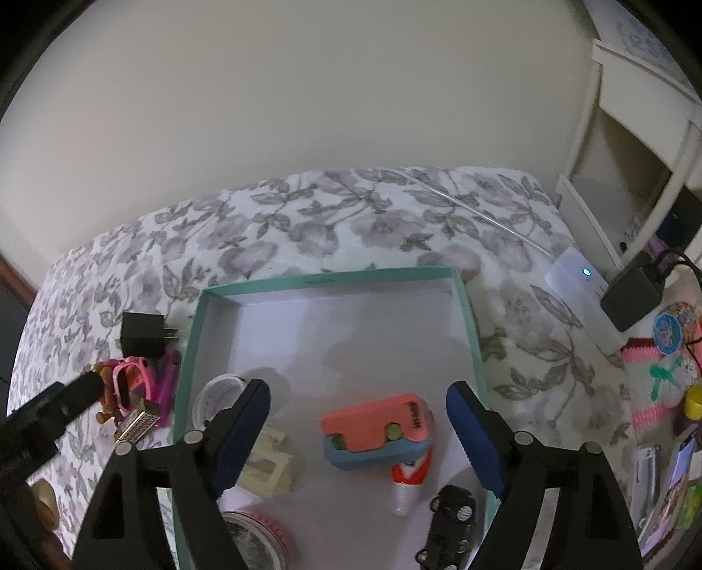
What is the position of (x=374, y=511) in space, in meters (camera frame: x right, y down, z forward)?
(0.013, 0.143, 0.151)

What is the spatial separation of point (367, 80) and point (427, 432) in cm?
38.5

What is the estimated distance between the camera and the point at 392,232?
27.8 cm

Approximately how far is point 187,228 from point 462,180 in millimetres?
400

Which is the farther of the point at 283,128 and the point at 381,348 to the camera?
the point at 283,128

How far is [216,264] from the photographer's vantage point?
0.282 metres

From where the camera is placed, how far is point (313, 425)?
188 millimetres

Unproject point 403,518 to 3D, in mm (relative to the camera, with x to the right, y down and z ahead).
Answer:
(34, 148, 147)

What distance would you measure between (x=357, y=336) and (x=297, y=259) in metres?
0.109

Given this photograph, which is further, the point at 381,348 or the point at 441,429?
the point at 381,348

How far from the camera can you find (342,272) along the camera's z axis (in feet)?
0.725

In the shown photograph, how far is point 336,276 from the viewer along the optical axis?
0.224 metres

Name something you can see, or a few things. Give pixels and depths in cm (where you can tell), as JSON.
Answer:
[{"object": "blue light", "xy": [586, 272], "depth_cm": 19.7}, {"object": "black toy car", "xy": [452, 522], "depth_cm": 12.1}, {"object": "pink-and-blue stapler-like block", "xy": [377, 434], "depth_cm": 15.0}, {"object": "round tin", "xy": [255, 539]}, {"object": "white ring", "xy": [215, 388]}, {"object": "black adapter", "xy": [632, 294]}]

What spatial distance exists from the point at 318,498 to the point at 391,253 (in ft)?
0.749

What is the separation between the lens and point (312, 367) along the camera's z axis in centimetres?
21.1

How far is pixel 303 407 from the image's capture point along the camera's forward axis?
0.196m

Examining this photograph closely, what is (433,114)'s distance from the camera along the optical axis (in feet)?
0.951
